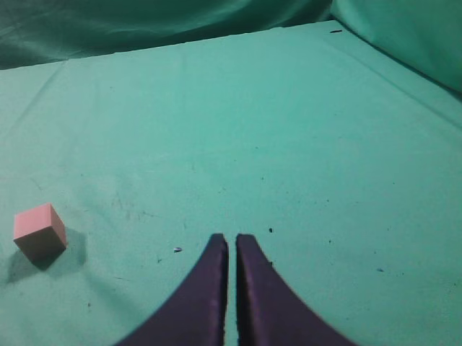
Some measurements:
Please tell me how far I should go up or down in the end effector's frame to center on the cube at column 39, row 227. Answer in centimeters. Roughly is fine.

10 cm down.

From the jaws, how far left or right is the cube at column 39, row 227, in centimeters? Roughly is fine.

15 cm left.

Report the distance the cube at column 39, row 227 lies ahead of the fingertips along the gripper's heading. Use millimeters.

146 mm.

